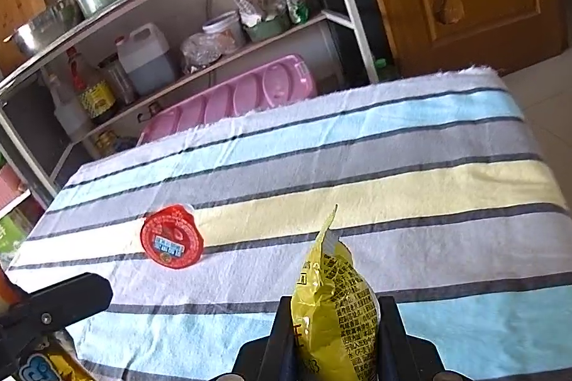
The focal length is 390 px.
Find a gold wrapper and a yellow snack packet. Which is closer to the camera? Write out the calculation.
Gold wrapper: at (50, 371), depth: about 13.2 cm
Yellow snack packet: at (333, 308), depth: about 9.4 cm
Compare the depths: 9.4 < 13.2
Answer: yellow snack packet
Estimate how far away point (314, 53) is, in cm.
128.0
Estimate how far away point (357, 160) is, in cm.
29.0
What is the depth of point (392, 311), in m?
0.107
